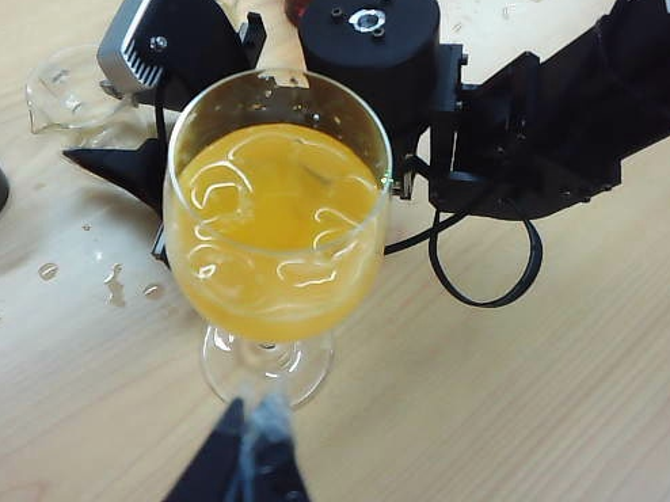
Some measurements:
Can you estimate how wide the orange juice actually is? I'd say 6.9 centimetres.
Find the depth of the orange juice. Depth: 20.6 centimetres.
